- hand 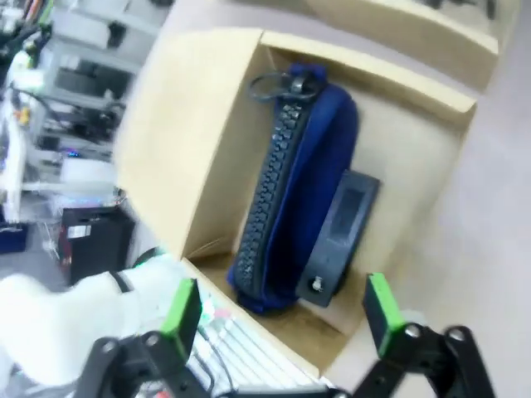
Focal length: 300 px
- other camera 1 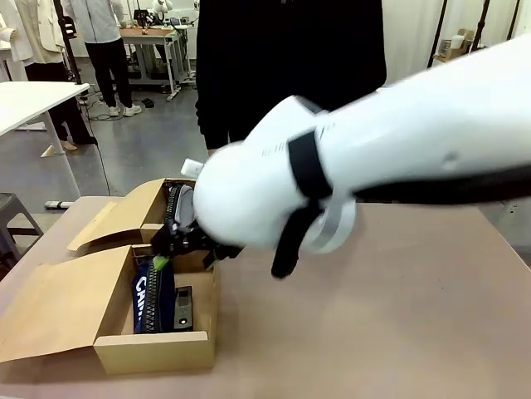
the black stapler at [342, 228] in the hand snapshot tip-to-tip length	0.125 m
